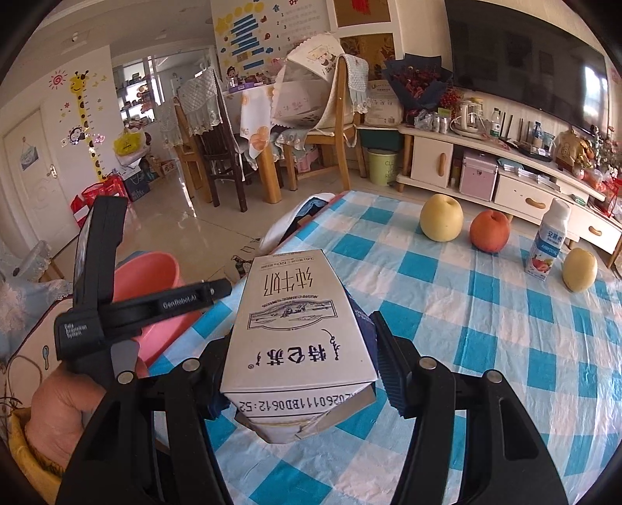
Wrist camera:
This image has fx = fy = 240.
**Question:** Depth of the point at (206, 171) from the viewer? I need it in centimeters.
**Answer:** 151.1 centimeters

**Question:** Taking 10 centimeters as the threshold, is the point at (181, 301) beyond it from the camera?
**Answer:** yes

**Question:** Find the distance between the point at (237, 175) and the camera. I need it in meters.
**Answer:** 1.382 meters

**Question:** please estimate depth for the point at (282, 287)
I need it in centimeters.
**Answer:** 11.7 centimeters

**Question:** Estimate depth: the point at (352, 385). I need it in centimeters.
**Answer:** 7.1 centimeters

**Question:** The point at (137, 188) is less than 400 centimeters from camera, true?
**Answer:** yes

